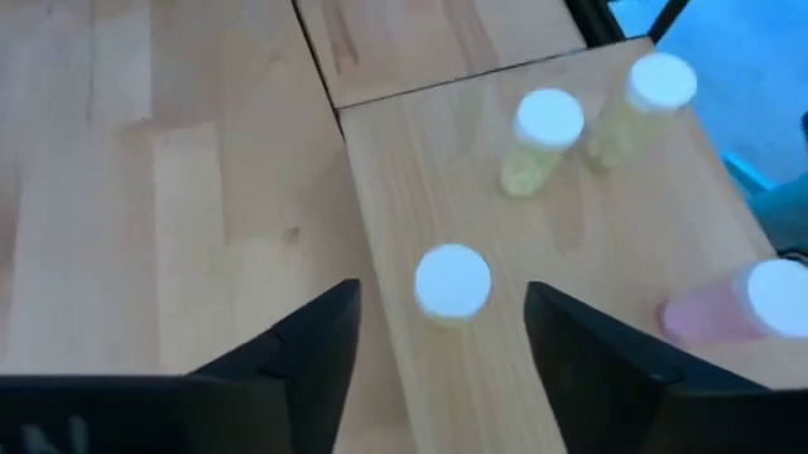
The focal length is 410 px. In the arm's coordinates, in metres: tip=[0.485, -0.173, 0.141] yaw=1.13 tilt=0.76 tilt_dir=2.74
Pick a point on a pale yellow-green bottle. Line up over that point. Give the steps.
Pale yellow-green bottle: pixel (548, 120)
Spot straight below the gripper: (440, 329)
Gap right in the picture ≈ 0.045 m
Gap up in the picture ≈ 0.079 m
Picture right, in the arm's axes = (cos(yaw), sin(yaw)) = (cos(1.13), sin(1.13)) = (0.427, 0.904)
Picture up, in the arm's axes = (-sin(yaw), cos(yaw)) = (-0.904, 0.427)
Move = gap right × picture right + gap up × picture up = 0.045 × (0.427, 0.904) + 0.079 × (-0.904, 0.427) = (-0.052, 0.074) m
Target = tip + move = (0.485, -0.173) + (-0.052, 0.074) = (0.433, -0.099) m
Distance to move = √((-0.052)² + 0.074²) = 0.090 m
Lined up before moving (within 0.02 m)? 0.090 ≥ 0.02, so no
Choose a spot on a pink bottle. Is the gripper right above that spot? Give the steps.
Pink bottle: pixel (750, 307)
Spot straight below the gripper: (440, 329)
Gap right in the picture ≈ 0.104 m
Gap up in the picture ≈ 0.005 m
Picture right, in the arm's axes = (cos(yaw), sin(yaw)) = (cos(1.13), sin(1.13)) = (0.427, 0.904)
Picture up, in the arm's axes = (-sin(yaw), cos(yaw)) = (-0.904, 0.427)
Move = gap right × picture right + gap up × picture up = 0.104 × (0.427, 0.904) + 0.005 × (-0.904, 0.427) = (0.040, 0.096) m
Target = tip + move = (0.485, -0.173) + (0.040, 0.096) = (0.525, -0.077) m
Distance to move = √(0.040² + 0.096²) = 0.104 m
Lined up (within 0.02 m)? 0.104 ≥ 0.02, so no
